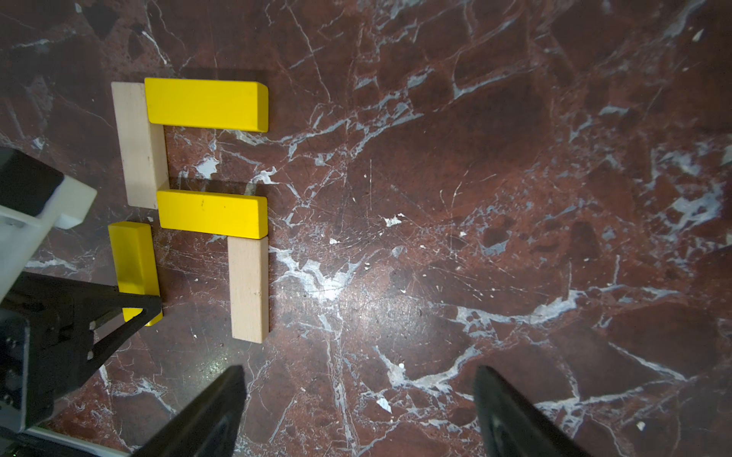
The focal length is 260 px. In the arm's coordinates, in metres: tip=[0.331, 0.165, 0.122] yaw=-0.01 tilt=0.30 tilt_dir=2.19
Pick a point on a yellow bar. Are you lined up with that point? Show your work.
Yellow bar: pixel (230, 214)
Where the gripper would land: (386, 263)
Gap right in the picture ≈ -0.122 m
Gap up in the picture ≈ 0.035 m
Picture right, in the arm's axes = (cos(yaw), sin(yaw)) = (cos(-0.01), sin(-0.01)) = (1.000, -0.010)
Picture up, in the arm's axes = (-sin(yaw), cos(yaw)) = (0.010, 1.000)
Move = gap right × picture right + gap up × picture up = -0.122 × (1.000, -0.010) + 0.035 × (0.010, 1.000) = (-0.122, 0.036) m
Target = tip + move = (0.331, 0.165) + (-0.122, 0.036) = (0.209, 0.201) m
Distance to move = √((-0.122)² + 0.036²) = 0.127 m
Lined up (within 0.02 m)? 0.127 ≥ 0.02, so no
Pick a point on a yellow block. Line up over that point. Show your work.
Yellow block: pixel (204, 103)
Where the gripper would land: (386, 263)
Gap right in the picture ≈ -0.133 m
Gap up in the picture ≈ 0.111 m
Picture right, in the arm's axes = (cos(yaw), sin(yaw)) = (cos(-0.01), sin(-0.01)) = (1.000, -0.010)
Picture up, in the arm's axes = (-sin(yaw), cos(yaw)) = (0.010, 1.000)
Move = gap right × picture right + gap up × picture up = -0.133 × (1.000, -0.010) + 0.111 × (0.010, 1.000) = (-0.132, 0.112) m
Target = tip + move = (0.331, 0.165) + (-0.132, 0.112) = (0.199, 0.277) m
Distance to move = √((-0.132)² + 0.112²) = 0.173 m
Lined up to begin with (within 0.02 m)? 0.173 ≥ 0.02, so no
